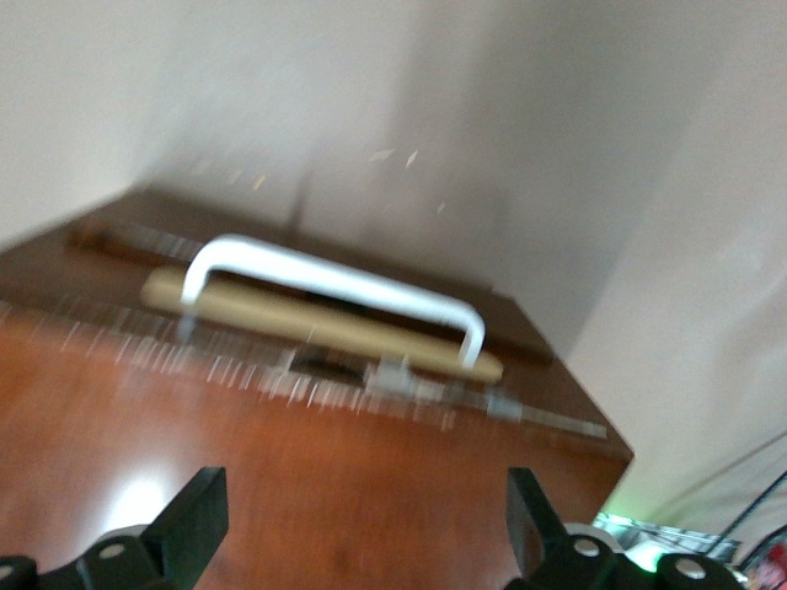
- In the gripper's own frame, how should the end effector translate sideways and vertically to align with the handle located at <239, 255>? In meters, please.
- left: 0.071 m / up: 0.078 m
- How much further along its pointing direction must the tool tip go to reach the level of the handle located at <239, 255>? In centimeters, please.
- 8.6 cm
